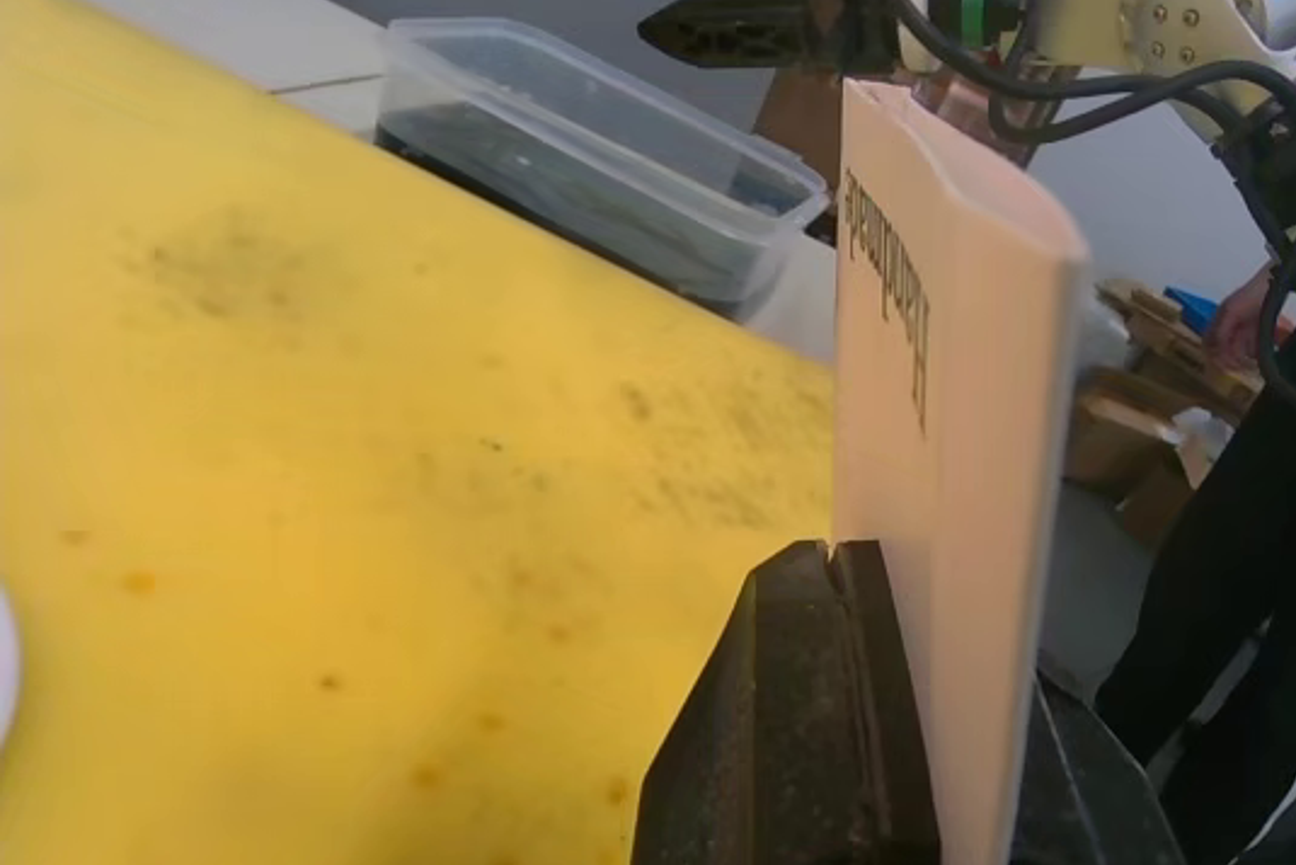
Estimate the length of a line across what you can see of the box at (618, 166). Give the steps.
Physical size ≈ 18.2 cm
Edge pixels: (385, 52), (788, 249)
Apparent size = √((788 - 385)² + (249 - 52)²) = 449 px
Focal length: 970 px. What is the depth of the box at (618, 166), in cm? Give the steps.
Depth = focal length · physical size / apparent size = 970 · 18.2 / 449 = 39.3 cm
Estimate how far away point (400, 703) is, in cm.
17.7
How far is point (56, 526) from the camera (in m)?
0.176
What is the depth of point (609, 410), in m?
0.293
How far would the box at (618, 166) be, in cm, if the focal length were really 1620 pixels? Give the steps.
Depth = focal length · physical size / apparent size = 1620 · 18.2 / 449 = 65.7 cm
